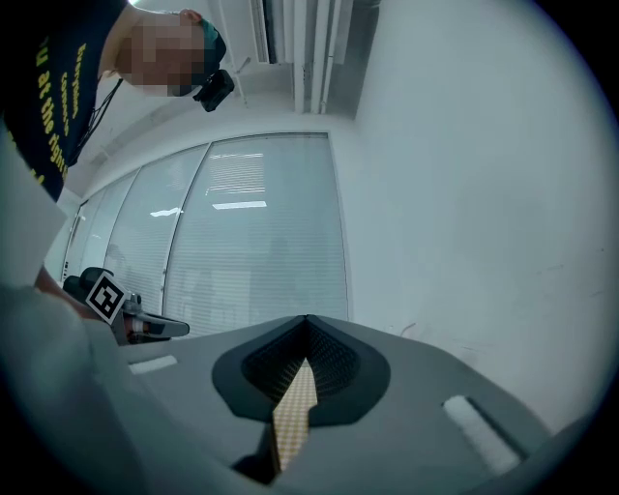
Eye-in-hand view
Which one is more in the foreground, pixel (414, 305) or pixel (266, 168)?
Pixel (414, 305).

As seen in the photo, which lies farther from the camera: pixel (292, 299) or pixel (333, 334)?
Pixel (292, 299).

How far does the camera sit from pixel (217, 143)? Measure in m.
1.009 m.

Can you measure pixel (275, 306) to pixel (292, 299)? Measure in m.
0.095 m.

